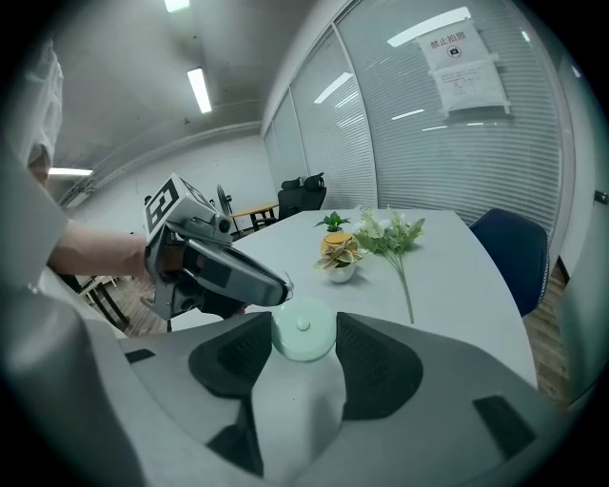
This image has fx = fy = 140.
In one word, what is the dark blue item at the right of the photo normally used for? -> Sitting
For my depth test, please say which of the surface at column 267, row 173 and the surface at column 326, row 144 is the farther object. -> The surface at column 267, row 173.
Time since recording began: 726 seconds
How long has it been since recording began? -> It has been 726 seconds since recording began.
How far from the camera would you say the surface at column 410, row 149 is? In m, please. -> 0.64 meters.
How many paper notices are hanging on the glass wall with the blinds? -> Just one
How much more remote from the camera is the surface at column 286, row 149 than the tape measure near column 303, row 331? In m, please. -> 2.19 meters.
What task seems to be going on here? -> Handling a pale green-topped bottle or vase
